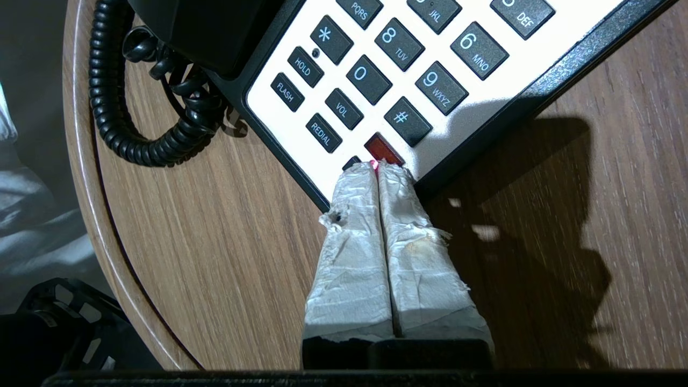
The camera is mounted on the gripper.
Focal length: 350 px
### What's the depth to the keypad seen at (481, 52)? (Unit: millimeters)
108

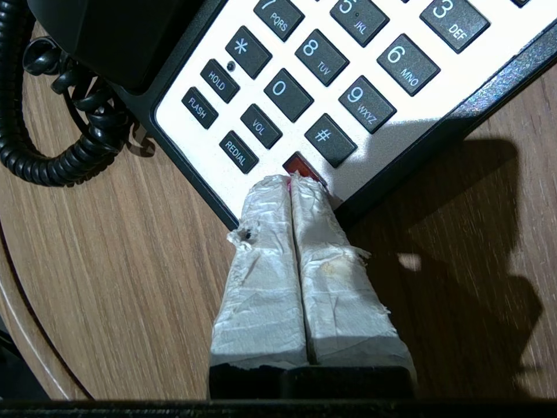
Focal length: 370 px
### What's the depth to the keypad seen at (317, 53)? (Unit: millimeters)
118

